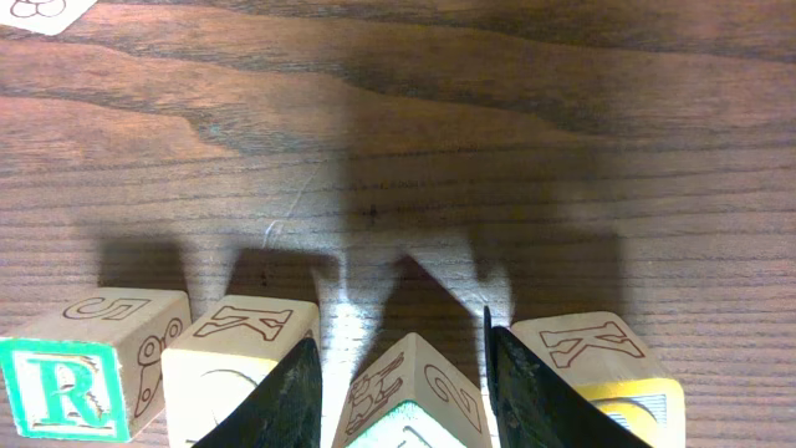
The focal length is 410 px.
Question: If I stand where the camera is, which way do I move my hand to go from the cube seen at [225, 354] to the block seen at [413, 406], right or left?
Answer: right

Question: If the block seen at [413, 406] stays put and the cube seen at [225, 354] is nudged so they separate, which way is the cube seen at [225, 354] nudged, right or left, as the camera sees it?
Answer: left

